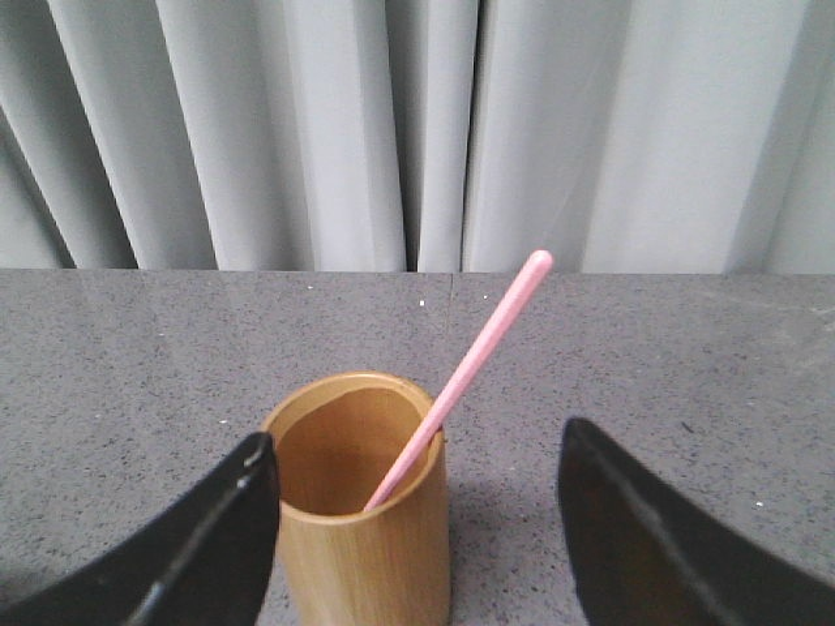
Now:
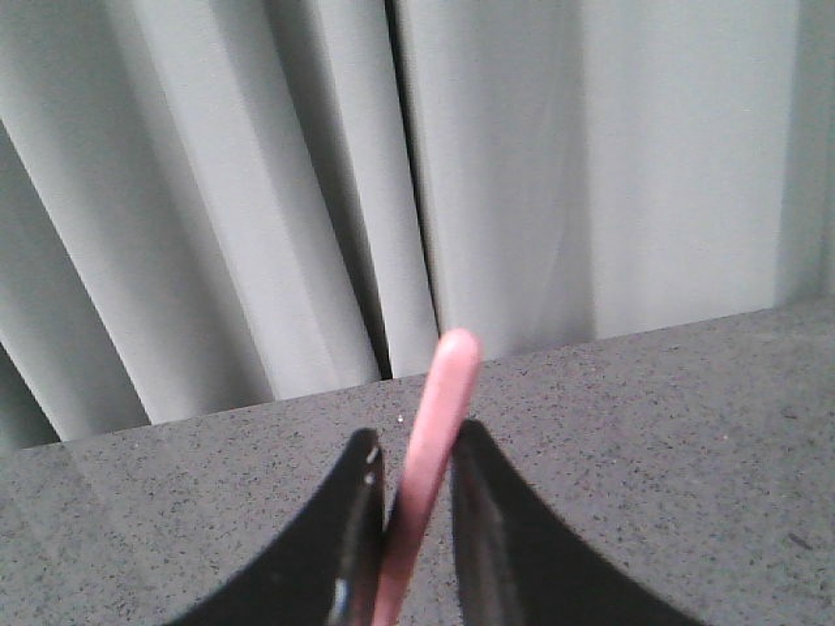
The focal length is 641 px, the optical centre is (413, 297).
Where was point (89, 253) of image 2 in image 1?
[202, 125]
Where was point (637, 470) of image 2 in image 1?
[590, 366]
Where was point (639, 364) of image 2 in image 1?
[610, 296]
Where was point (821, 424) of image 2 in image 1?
[726, 360]
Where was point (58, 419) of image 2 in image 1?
[140, 250]
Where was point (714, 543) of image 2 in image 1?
[631, 419]
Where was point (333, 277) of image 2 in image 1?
[389, 183]
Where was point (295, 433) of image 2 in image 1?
[339, 298]
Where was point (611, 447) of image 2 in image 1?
[575, 349]
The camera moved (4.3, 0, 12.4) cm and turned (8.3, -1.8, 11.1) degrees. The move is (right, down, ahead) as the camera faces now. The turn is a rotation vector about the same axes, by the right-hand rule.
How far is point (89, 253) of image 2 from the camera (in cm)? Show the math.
Match in image 1: (202, 125)
Lens distortion: small
Without the rotation = (202, 125) rotated by (-8.3, 1.8, -11.1) degrees = (209, 262)
Disparity in x = 209 - 89 = 120 px
Pixels from centre = 209 - 413 = -204 px
Depth = (focal length · move right - pixels from centre · move ahead) / disparity = (641 · 4.3 - (-204) · 12.4) / 120 = (2756.3 - (-2529.6)) / 120 = 5285.9 / 120 = 44.0 cm
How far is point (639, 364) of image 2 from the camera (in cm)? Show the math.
Match in image 1: (610, 296)
Lens distortion: small
Without the rotation = (610, 296) rotated by (-8.3, 1.8, -11.1) degrees = (639, 349)
Disparity in y = 349 - 364 = -15 px
Pixels from centre = 349 - 297 = 52 px
Depth = (focal length · move down - pixels from centre · move ahead) / disparity = (641 · 0 - 52 · 12.4) / (-15) = (0 - 644.8) / (-15) = -644.8 / (-15) = 43.0 cm
